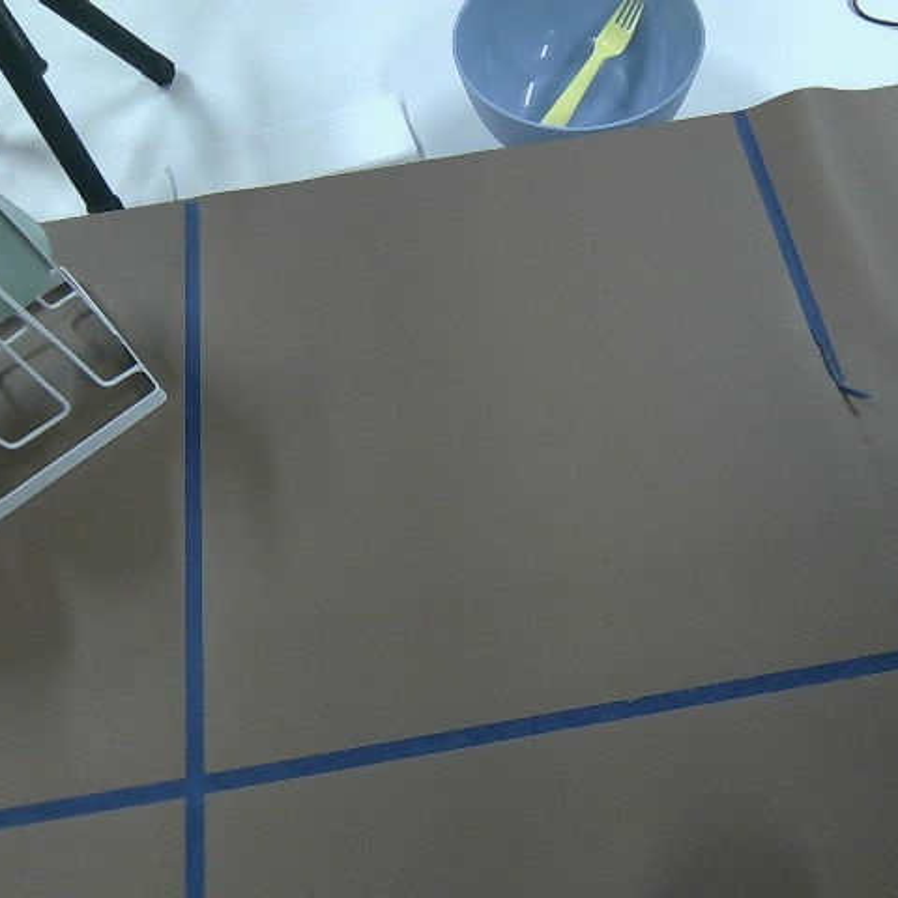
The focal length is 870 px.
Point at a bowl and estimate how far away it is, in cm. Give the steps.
Position in the image: (517, 47)
Edge pixels: (459, 72), (696, 72)
Span in pixels = 696 − 459 = 237 px
True span ≈ 18.2 cm
Depth = focal length × true span / span in pixels = 870 × 18.2 / 237 = 66.8 cm
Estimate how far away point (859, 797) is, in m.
0.444
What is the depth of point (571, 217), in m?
0.597
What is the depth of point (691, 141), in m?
0.619
